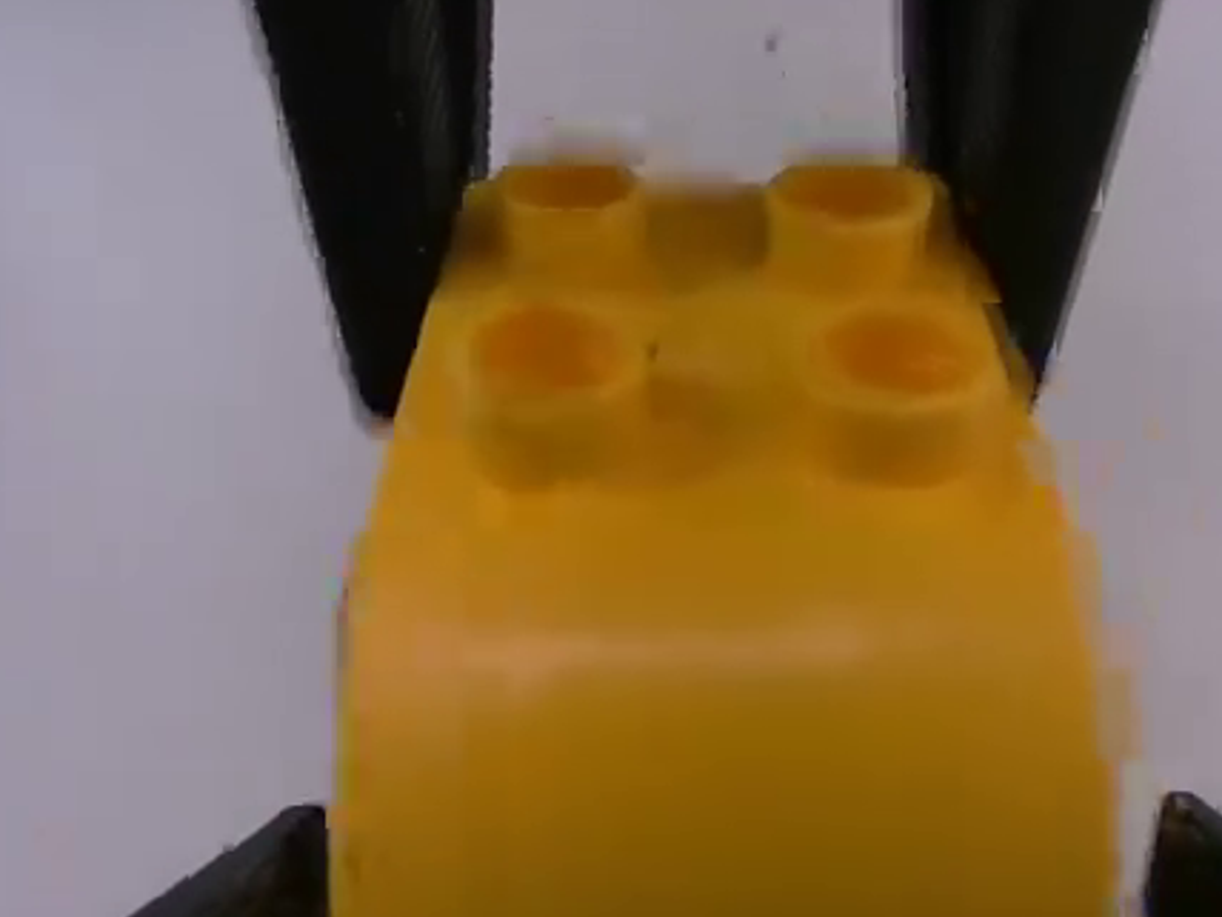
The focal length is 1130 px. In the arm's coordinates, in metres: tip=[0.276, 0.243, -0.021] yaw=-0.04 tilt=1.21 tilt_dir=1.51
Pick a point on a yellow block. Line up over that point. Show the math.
Yellow block: at (726, 781)
Going straight down, the gripper lands at: (748, 863)
Gap right in the picture ≈ -0.003 m
Gap up in the picture ≈ -0.016 m (measured in the arm's xy plane; from this camera angle, the point appears above the landing spot)
Picture right, in the arm's axes = (cos(yaw), sin(yaw)) = (cos(-0.04), sin(-0.04)) = (0.999, -0.040)
Picture up, in the arm's axes = (-sin(yaw), cos(yaw)) = (0.040, 0.999)
Move = gap right · picture right + gap up · picture up = -0.003 · (0.999, -0.040) + (-0.016) · (0.040, 0.999) = (-0.004, -0.016) m
Goal = tip + move = (0.276, 0.243) + (-0.004, -0.016) = (0.272, 0.227) m
Length of the move = √((-0.004)² + (-0.016)²) = 0.016 m
Lined up before the move (within 0.02 m)? 0.016 < 0.02, so yes
